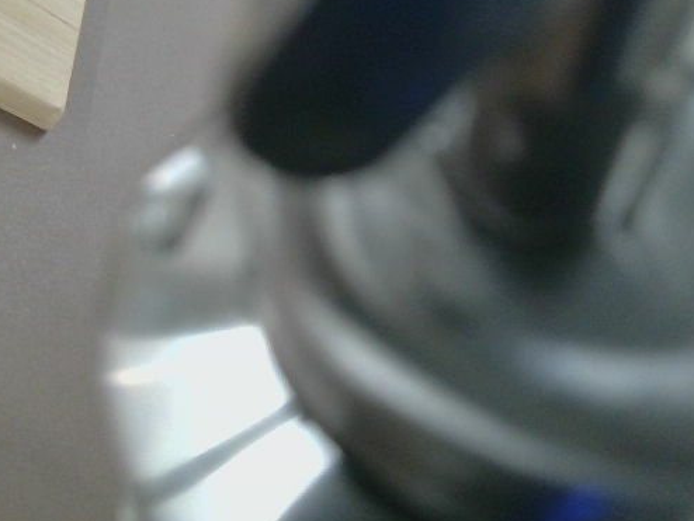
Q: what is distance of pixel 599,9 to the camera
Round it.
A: 19 centimeters
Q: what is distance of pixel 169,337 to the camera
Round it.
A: 21 centimeters
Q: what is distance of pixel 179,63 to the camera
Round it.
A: 43 centimeters
